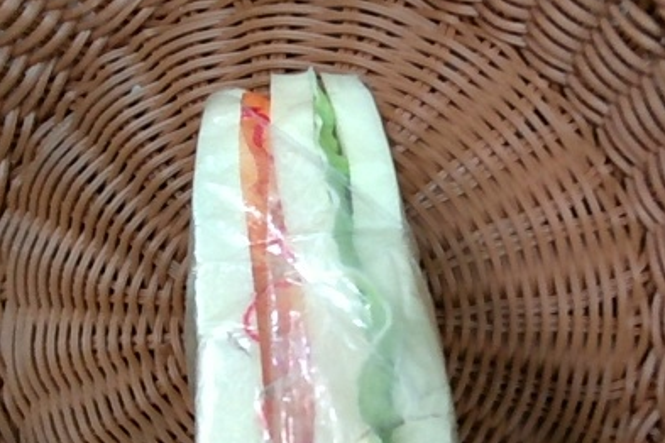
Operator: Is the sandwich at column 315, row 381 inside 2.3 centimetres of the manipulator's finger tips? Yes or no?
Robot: no
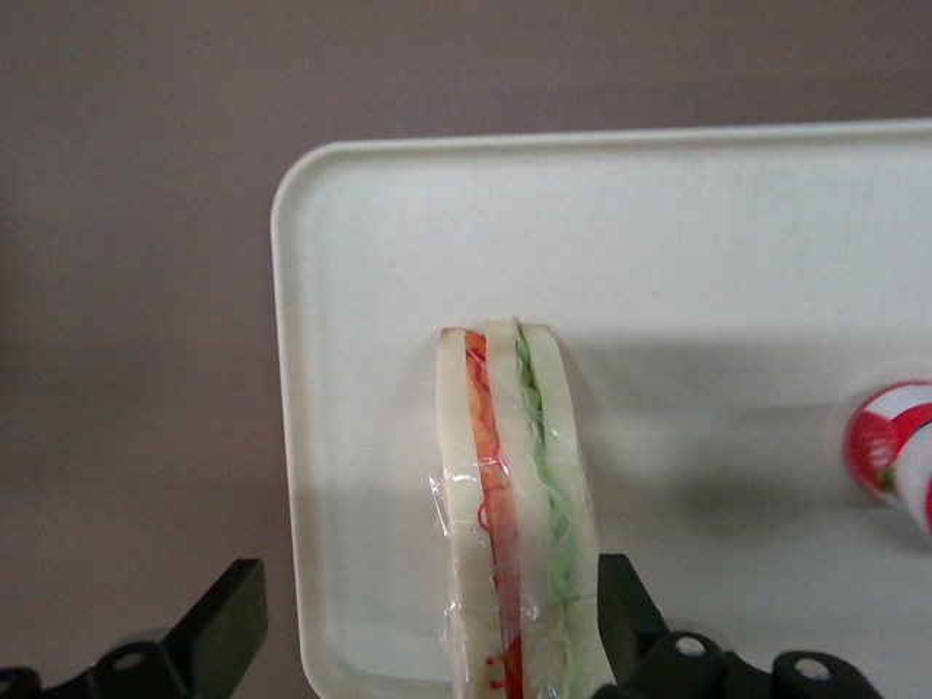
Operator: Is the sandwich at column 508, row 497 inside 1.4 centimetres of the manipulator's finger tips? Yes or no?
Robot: no
